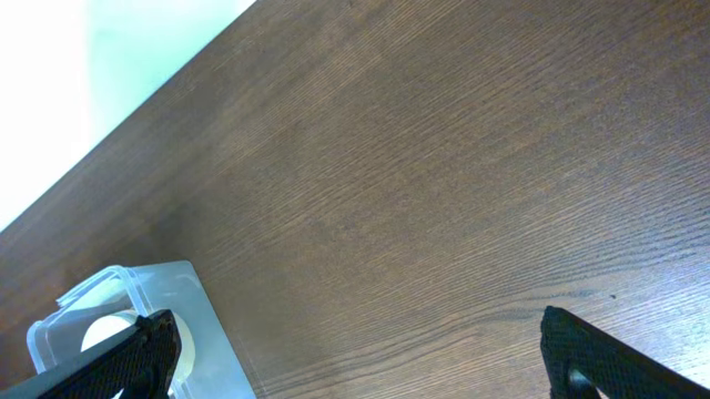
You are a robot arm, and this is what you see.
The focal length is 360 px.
Prompt: How much does the wrist need to advance for the fingertips to be even with the container @ (141, 289)? [millimeters] Roughly is fine.
Response: 215

Prompt: Relative to the gripper, how far over to the left or right is the container @ (141, 289)? [millimeters] Roughly is fine.
Response: left by 213

